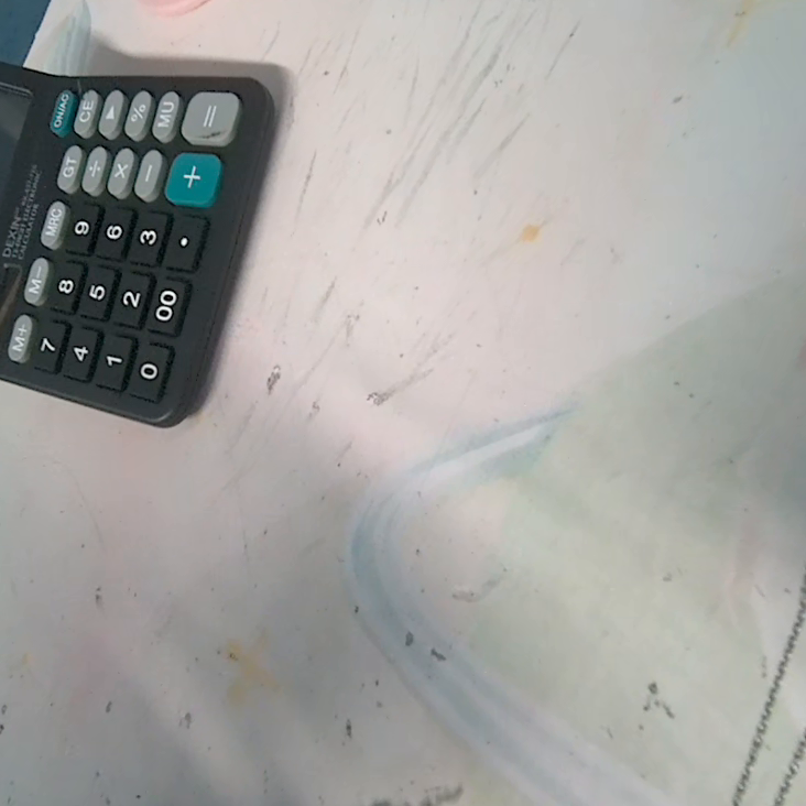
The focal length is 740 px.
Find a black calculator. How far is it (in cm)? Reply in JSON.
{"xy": [96, 181], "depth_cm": 28.1}
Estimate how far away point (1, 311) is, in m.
0.295
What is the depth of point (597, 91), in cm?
20.2
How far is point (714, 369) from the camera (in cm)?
17.3
